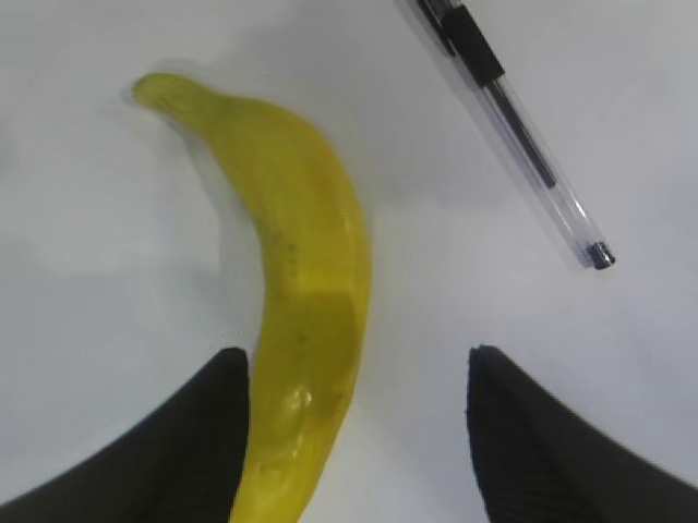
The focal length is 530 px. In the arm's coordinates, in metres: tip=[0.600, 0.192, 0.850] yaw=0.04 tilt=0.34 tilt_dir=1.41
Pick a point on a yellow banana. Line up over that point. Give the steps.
Yellow banana: at (287, 174)
Spot straight below the gripper: (348, 342)
Error right in the picture ≈ -0.019 m
Error up in the picture ≈ 0.051 m
Picture right, in the arm's axes = (cos(yaw), sin(yaw)) = (cos(0.04), sin(0.04)) = (0.999, 0.040)
Picture up, in the arm's axes = (-sin(yaw), cos(yaw)) = (-0.040, 0.999)
Move = error right × picture right + error up × picture up = -0.019 × (0.999, 0.040) + 0.051 × (-0.040, 0.999) = (-0.021, 0.050) m
New position = tip + move = (0.600, 0.192) + (-0.021, 0.050) = (0.579, 0.242) m
Length of the move = √((-0.021)² + 0.050²) = 0.054 m
Lined up to begin with (within 0.02 m)? 0.054 ≥ 0.02, so no
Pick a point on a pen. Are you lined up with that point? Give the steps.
Pen: at (452, 21)
Spot straight below the gripper: (348, 342)
Error right in the picture ≈ 0.039 m
Error up in the picture ≈ 0.110 m
Picture right, in the arm's axes = (cos(yaw), sin(yaw)) = (cos(0.04), sin(0.04)) = (0.999, 0.040)
Picture up, in the arm's axes = (-sin(yaw), cos(yaw)) = (-0.040, 0.999)
Move = error right × picture right + error up × picture up = 0.039 × (0.999, 0.040) + 0.110 × (-0.040, 0.999) = (0.035, 0.111) m
New position = tip + move = (0.600, 0.192) + (0.035, 0.111) = (0.635, 0.303) m
Length of the move = √(0.035² + 0.111²) = 0.116 m
Lined up (within 0.02 m)? 0.116 ≥ 0.02, so no
